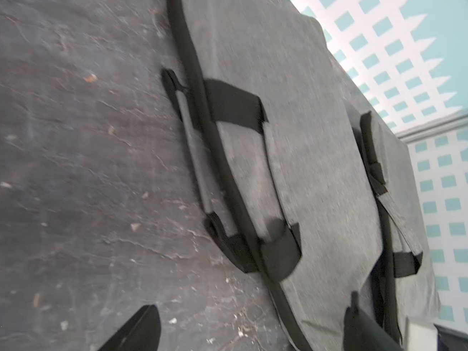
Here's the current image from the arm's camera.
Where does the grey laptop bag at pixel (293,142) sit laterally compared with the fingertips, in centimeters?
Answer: 5.4 right
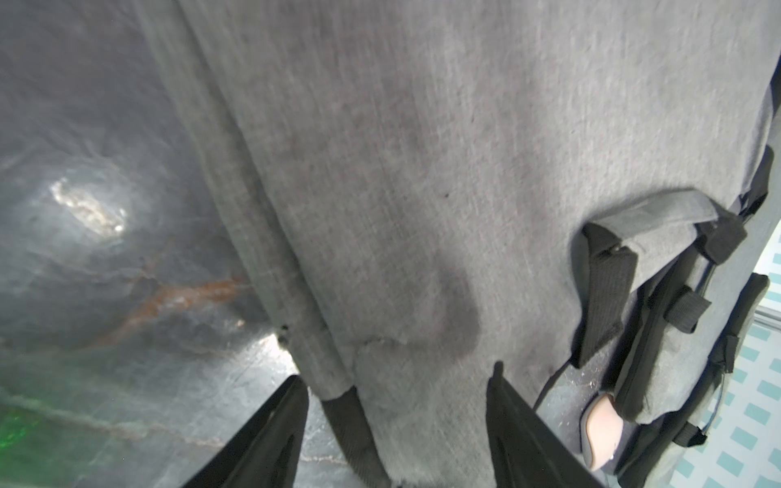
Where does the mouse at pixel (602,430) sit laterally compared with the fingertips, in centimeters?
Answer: 23.5 right
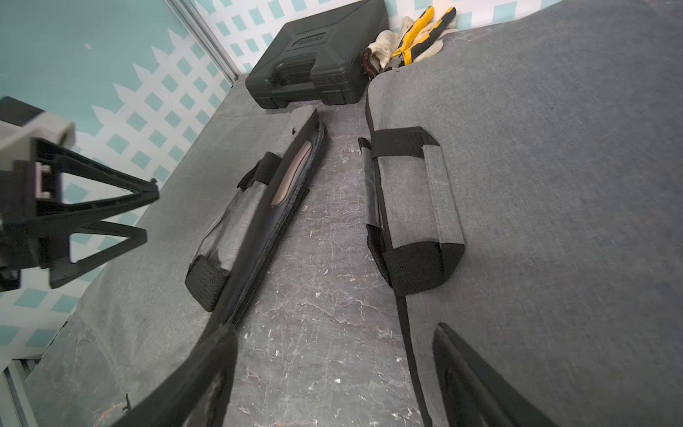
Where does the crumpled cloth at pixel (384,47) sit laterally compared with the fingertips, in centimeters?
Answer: 7.2 right
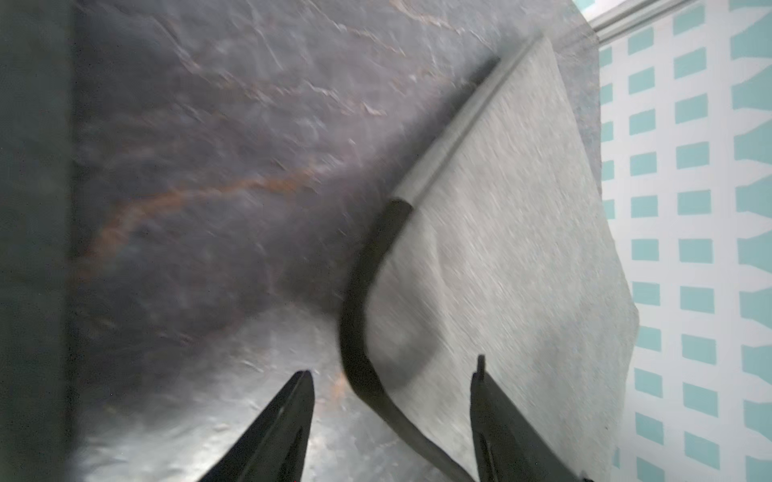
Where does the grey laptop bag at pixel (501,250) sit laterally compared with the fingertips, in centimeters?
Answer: 6.9 right
